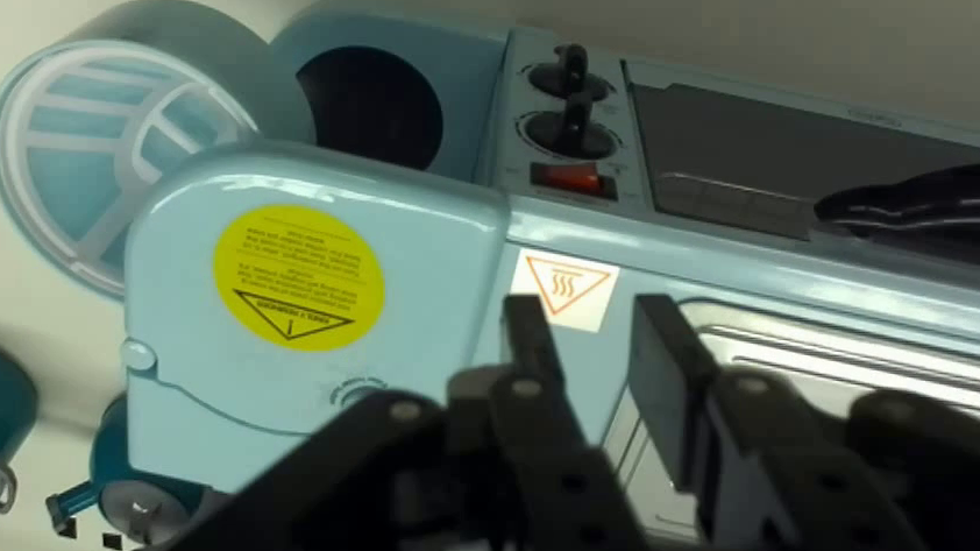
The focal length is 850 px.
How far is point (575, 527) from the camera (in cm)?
9.1
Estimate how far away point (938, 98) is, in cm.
45.4
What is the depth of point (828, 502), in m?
0.095
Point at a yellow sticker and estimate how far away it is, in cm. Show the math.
Pixel: (300, 283)
Endpoints: (214, 278), (382, 278)
Size in the image = 382 − 214 = 168 px
Actual size ≈ 6.4 cm
Distance = focal length × actual size / size in the image = 850 × 6.4 / 168 = 32.4 cm
